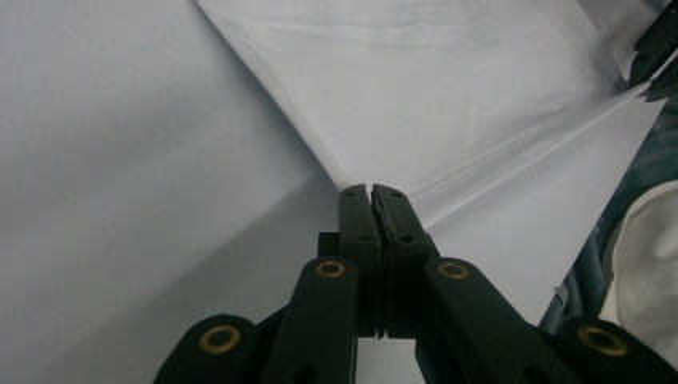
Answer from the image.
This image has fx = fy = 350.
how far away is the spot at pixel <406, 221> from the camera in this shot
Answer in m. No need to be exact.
Roughly 0.09 m.
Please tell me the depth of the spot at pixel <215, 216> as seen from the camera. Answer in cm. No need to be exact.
Roughly 13 cm.
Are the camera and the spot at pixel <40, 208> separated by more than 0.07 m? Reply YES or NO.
YES.
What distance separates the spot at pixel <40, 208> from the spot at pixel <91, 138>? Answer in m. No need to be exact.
Roughly 0.03 m.
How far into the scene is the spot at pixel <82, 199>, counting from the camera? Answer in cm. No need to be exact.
Roughly 12 cm.
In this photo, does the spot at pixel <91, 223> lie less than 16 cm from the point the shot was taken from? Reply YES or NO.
YES.
